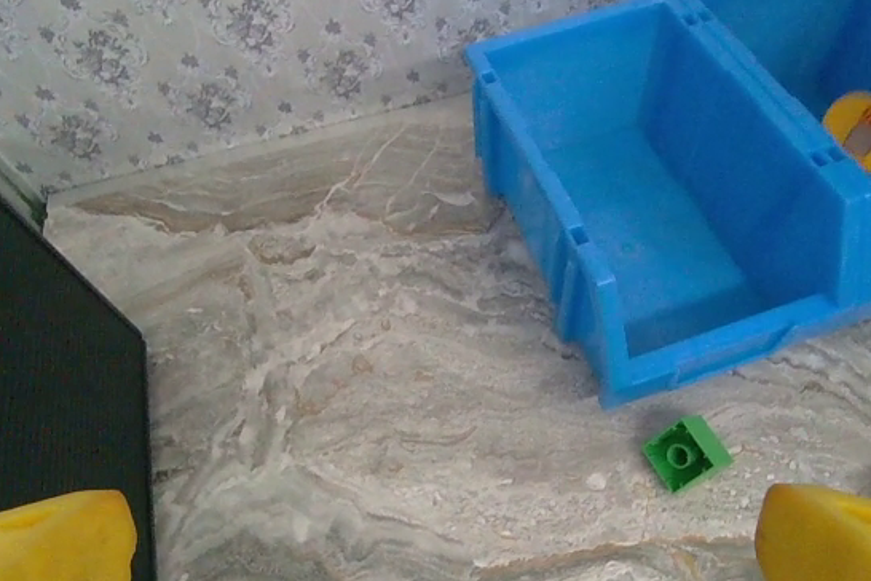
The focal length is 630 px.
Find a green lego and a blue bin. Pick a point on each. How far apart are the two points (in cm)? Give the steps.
Green lego: at (685, 454), depth: about 36.0 cm
Blue bin: at (702, 230), depth: about 44.9 cm
Offset across the image: about 14.6 cm
Depth offset = 44.9 - 36.0 = 8.9 cm
Total distance = sqrt(offset across the image^2 + depth offset^2) = sqrt(14.6^2 + 8.9^2) = 17.1 cm
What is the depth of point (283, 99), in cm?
54.4
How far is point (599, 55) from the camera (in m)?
0.442
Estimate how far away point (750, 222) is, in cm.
39.9
